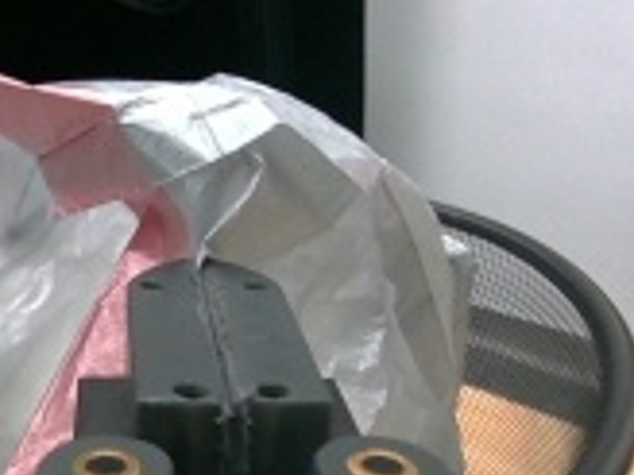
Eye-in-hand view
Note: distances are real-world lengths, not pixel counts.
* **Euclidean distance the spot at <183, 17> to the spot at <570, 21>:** 0.72 m
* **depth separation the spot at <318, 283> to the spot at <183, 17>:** 1.59 m
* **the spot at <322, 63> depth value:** 1.74 m
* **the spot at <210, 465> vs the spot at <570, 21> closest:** The spot at <210, 465>
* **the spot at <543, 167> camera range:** 1.77 m
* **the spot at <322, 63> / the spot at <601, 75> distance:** 0.50 m
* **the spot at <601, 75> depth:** 1.64 m
